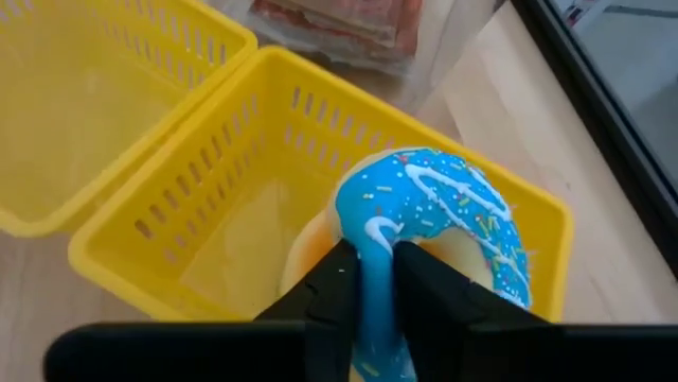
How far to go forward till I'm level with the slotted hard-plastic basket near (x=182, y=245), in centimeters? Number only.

3.5

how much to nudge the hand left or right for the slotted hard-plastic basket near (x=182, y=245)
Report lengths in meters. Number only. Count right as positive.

-0.079

